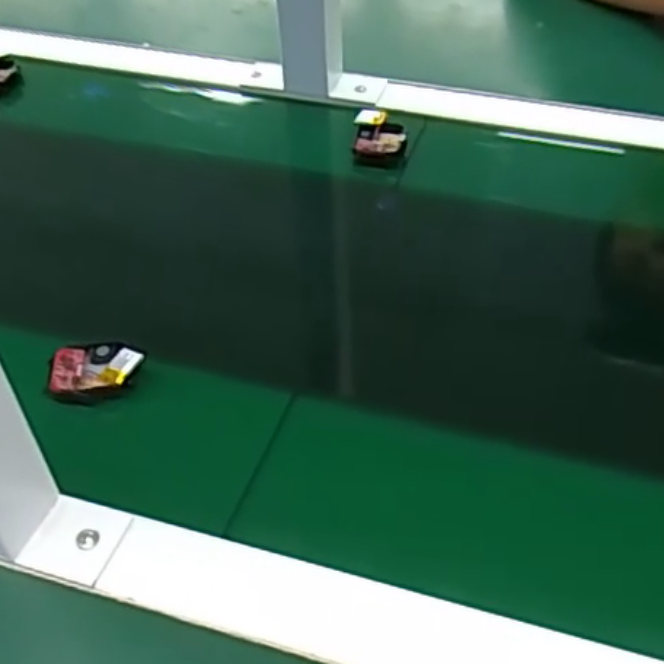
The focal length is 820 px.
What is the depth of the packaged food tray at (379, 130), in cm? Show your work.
Edge pixels: (354, 136), (407, 136)
True span ≈ 4.0 cm
Span in the image = 407 - 354 = 53 px
Distance from the camera = focal length × true span / span in the image = 820 × 4.0 / 53 = 61.9 cm
